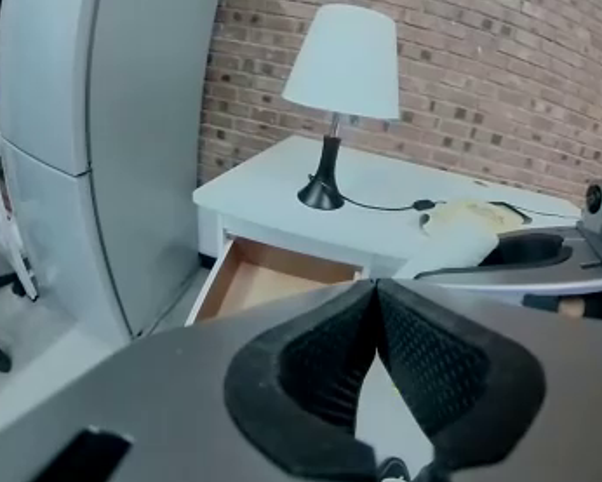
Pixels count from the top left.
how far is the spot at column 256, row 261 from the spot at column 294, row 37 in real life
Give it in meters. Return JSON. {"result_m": 0.768}
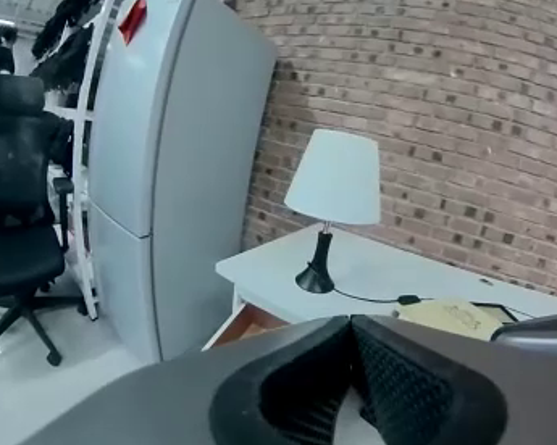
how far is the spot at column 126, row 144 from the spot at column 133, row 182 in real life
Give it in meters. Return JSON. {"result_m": 0.133}
